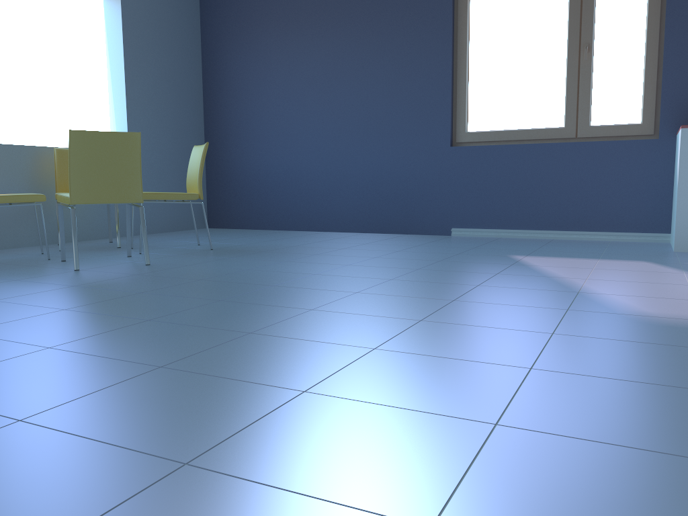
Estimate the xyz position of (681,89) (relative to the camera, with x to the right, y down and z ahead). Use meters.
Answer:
(2.27, -1.13, 4.00)

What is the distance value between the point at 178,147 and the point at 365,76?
186cm

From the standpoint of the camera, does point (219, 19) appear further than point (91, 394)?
Yes

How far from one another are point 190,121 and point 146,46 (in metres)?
0.78

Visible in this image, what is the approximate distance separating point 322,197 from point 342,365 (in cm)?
402

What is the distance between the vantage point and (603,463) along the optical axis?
892 millimetres

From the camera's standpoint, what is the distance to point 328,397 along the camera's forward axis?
1.18m

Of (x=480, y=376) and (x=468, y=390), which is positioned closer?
(x=468, y=390)

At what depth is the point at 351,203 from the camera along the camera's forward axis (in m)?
5.20

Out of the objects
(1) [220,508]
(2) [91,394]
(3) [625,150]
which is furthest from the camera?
(3) [625,150]

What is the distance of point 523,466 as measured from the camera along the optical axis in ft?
2.91

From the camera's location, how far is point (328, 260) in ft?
10.9

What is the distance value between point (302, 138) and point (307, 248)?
175cm

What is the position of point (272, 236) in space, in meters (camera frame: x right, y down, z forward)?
(-0.60, -0.18, 4.96)

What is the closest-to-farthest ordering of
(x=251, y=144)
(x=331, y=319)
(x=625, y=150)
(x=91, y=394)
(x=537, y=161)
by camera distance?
1. (x=91, y=394)
2. (x=331, y=319)
3. (x=625, y=150)
4. (x=537, y=161)
5. (x=251, y=144)

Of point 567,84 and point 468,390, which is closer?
point 468,390

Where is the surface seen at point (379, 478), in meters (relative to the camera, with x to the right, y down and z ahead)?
(0.05, 0.32, 0.86)

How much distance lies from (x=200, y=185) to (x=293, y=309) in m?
2.08

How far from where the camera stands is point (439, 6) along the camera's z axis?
466cm

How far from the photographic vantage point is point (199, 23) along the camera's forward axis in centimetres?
571

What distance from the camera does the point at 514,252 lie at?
143 inches

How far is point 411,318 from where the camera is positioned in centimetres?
187

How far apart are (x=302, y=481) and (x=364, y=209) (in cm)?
437
